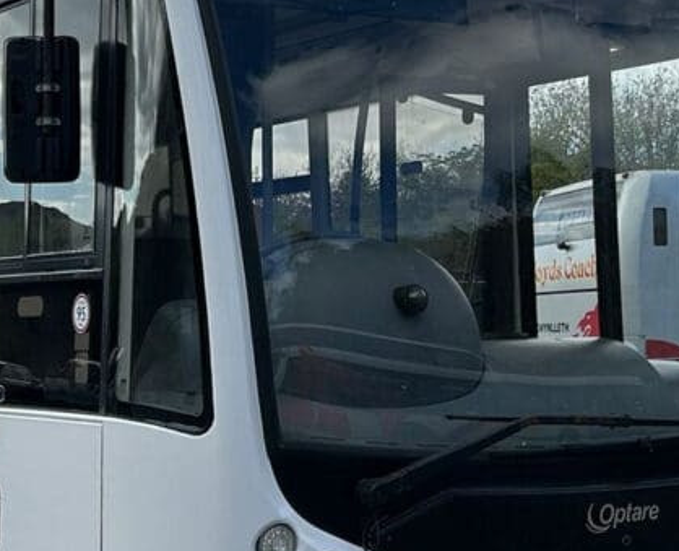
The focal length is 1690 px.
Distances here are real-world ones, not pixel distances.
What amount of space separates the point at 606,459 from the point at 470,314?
1.87 ft

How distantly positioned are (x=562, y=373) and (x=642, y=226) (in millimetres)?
818

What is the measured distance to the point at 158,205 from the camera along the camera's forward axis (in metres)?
4.61

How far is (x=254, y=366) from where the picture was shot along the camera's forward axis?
4424mm

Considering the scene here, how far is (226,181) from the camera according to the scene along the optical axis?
14.8 ft

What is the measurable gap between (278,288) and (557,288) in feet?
4.14

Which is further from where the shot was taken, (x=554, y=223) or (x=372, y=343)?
(x=554, y=223)

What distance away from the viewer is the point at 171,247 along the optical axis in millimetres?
4568

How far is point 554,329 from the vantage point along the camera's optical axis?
5.34m

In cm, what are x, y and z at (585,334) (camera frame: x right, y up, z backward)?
(77, -18, -539)

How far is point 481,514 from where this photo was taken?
4.68 meters

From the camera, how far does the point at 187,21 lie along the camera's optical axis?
4.59 meters

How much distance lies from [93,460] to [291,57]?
1.28 metres

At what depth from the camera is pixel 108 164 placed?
189 inches

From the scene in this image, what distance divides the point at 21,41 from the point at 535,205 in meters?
1.72

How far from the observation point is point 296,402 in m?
4.50

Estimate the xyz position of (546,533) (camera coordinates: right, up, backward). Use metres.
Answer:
(0.58, -0.73, -4.80)

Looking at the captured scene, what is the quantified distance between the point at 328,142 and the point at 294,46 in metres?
0.29

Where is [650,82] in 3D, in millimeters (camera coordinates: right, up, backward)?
(1037, 648, -5730)

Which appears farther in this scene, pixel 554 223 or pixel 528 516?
pixel 554 223
